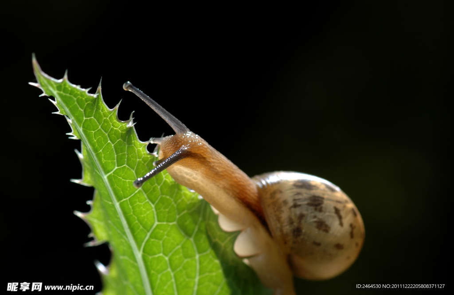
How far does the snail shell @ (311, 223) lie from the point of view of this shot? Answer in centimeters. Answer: 5.9 centimeters
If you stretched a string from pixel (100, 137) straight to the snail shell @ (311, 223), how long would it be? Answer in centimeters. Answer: 2.6 centimeters
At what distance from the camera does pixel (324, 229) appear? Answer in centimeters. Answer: 5.9 centimeters
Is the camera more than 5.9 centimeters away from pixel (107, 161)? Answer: No
